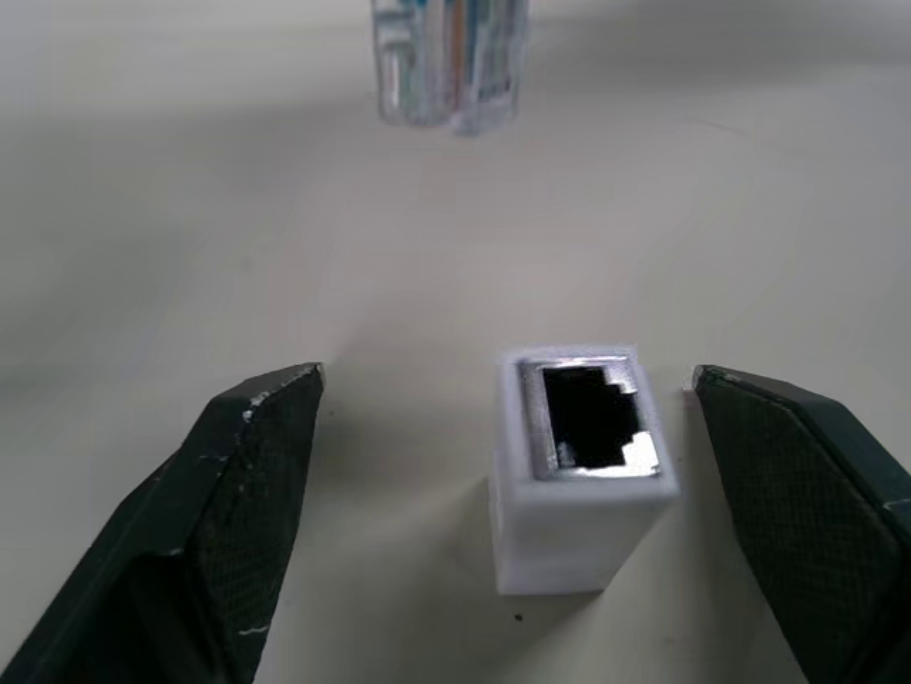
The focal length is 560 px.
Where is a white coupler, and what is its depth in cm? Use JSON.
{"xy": [582, 478], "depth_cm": 6.9}
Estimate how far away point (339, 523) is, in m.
0.089
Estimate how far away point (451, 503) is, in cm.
9.1
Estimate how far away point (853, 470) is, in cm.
6.3
